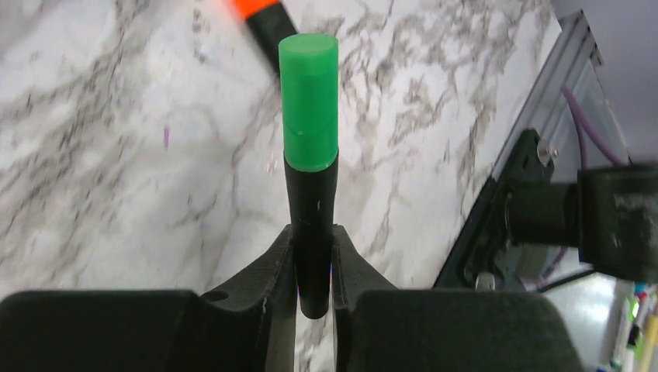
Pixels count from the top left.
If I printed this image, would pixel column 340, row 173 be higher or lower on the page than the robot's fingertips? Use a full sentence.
In the image, pixel column 340, row 173 appears higher than the robot's fingertips.
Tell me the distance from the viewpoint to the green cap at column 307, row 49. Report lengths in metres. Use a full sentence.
Seen from the camera, the green cap lies at a depth of 0.08 metres.
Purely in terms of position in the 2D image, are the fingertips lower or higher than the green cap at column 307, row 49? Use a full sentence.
In the 2D image, the fingertips appear lower than the green cap at column 307, row 49.
